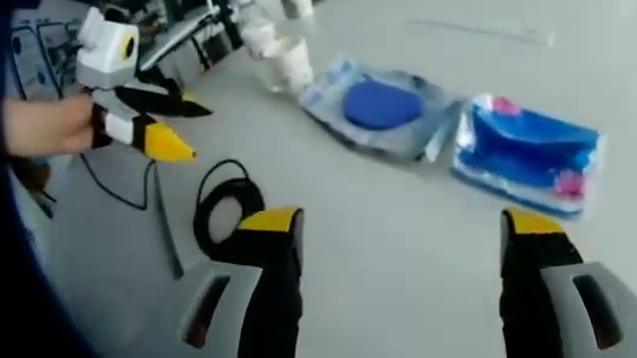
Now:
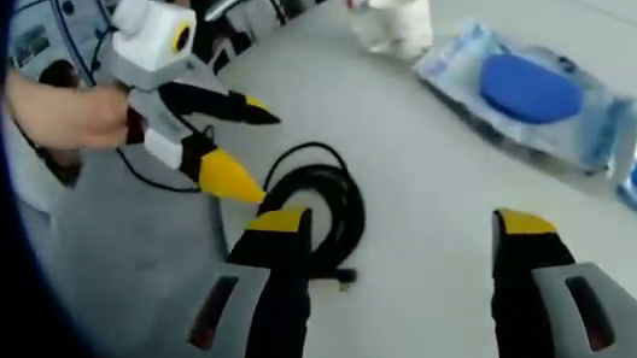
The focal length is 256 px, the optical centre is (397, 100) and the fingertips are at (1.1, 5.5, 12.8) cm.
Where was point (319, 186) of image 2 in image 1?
[236, 193]
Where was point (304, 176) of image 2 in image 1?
[226, 188]
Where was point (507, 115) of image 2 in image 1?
[361, 127]
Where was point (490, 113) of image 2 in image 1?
[347, 128]
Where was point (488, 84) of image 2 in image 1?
[348, 107]
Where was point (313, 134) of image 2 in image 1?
[228, 153]
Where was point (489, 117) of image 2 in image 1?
[345, 130]
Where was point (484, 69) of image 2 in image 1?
[347, 95]
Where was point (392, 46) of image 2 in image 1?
[283, 85]
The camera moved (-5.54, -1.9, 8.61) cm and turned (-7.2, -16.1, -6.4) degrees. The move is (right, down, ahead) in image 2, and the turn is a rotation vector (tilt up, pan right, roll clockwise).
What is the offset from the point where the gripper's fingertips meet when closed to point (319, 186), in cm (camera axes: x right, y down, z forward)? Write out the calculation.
Same point in image 1: (236, 193)
Lens distortion: too large to triangulate
Depth ≈ 20.2 cm
Right of the camera ≈ -6.7 cm
Down from the camera ≈ 7.4 cm
Offset = (right, down, depth) − fingertips = (-6.7, 7.4, 20.2) − (1.1, 5.5, 12.8) = (-7.8, 1.9, 7.4) cm
Would closing now pinch that exact spot? no
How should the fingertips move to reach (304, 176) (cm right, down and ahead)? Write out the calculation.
Same point in image 1: (226, 188)
Lens distortion: too large to triangulate
Depth ≈ 21.4 cm
Right of the camera ≈ -8.5 cm
Down from the camera ≈ 7.0 cm
Offset = (right, down, depth) − fingertips = (-8.5, 7.0, 21.4) − (1.1, 5.5, 12.8) = (-9.6, 1.5, 8.6) cm
Would closing now pinch that exact spot? no
